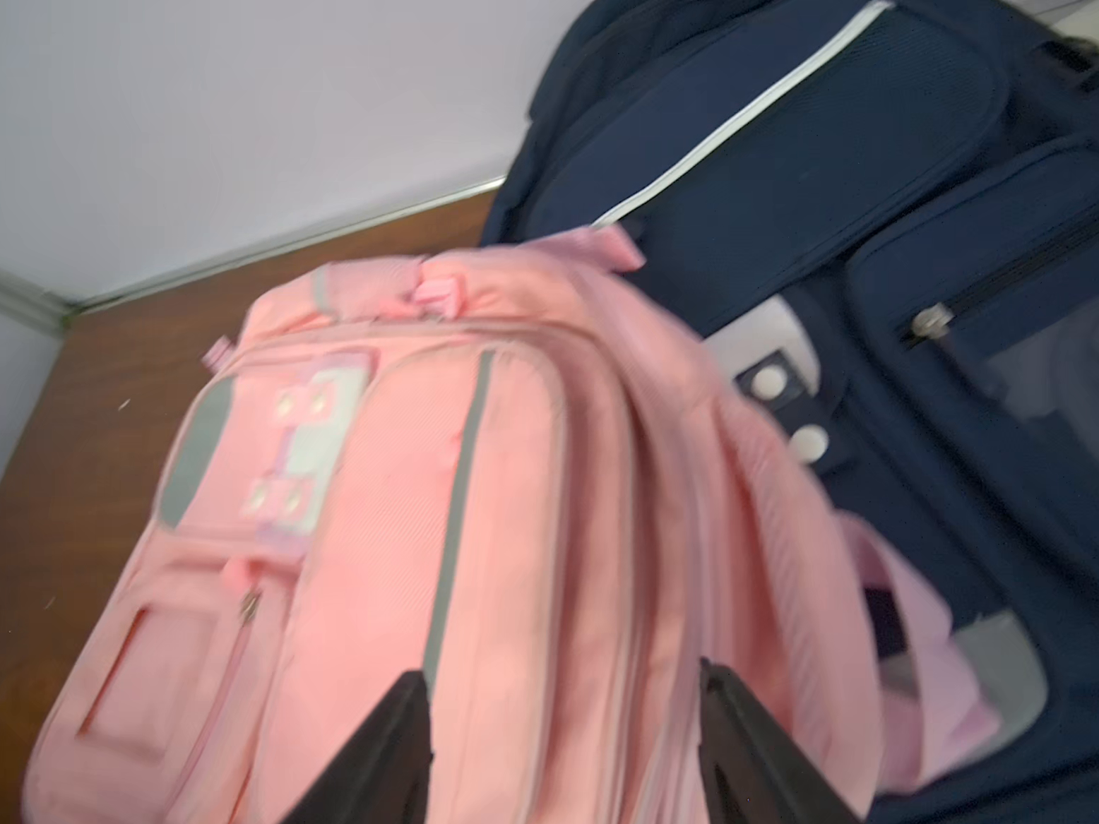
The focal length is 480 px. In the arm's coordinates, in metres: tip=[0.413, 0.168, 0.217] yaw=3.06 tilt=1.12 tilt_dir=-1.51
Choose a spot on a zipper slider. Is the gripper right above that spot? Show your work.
Zipper slider: at (933, 322)
Going straight down, the gripper lands at: (585, 730)
Error right in the picture ≈ 0.168 m
Error up in the picture ≈ 0.151 m
Picture right, in the arm's axes = (cos(yaw), sin(yaw)) = (cos(3.06), sin(3.06)) = (-0.997, 0.082)
Picture up, in the arm's axes = (-sin(yaw), cos(yaw)) = (-0.082, -0.997)
Move = error right * picture right + error up * picture up = 0.168 * (-0.997, 0.082) + 0.151 * (-0.082, -0.997) = (-0.180, -0.137) m
Target = tip + move = (0.413, 0.168) + (-0.180, -0.137) = (0.233, 0.031) m
Distance to move = sqrt((-0.180)^2 + (-0.137)^2) = 0.226 m
Lined up (within 0.02 m)? 0.226 >= 0.02, so no
